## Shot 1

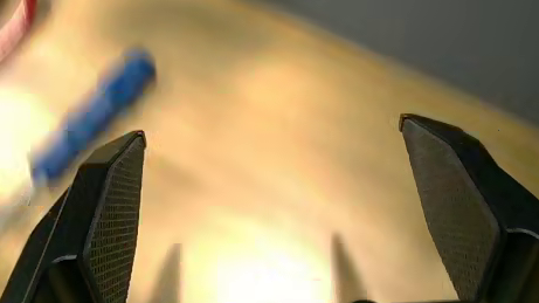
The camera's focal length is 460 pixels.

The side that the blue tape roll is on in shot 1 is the left.
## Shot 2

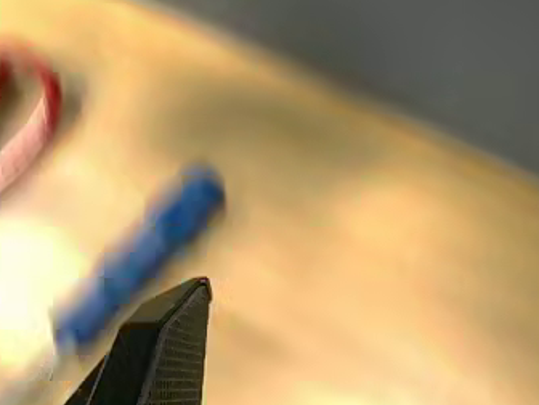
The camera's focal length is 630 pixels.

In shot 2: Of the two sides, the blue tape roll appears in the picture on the left.
